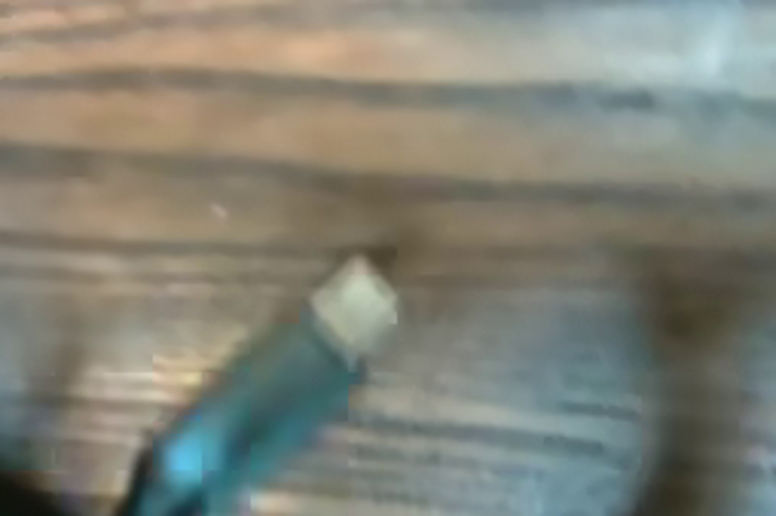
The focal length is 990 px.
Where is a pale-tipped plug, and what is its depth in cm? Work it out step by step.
Location: (276, 407)
Endpoints: (215, 374), (288, 456)
Span in the image = √((288 - 215)² + (456 - 374)²) = 110 px
Physical span ≈ 1.4 cm
Depth = focal length · physical span / span in the image = 990 · 1.4 / 110 = 12.6 cm
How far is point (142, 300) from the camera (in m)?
0.122
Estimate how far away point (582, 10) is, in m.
0.090
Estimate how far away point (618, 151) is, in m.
0.095
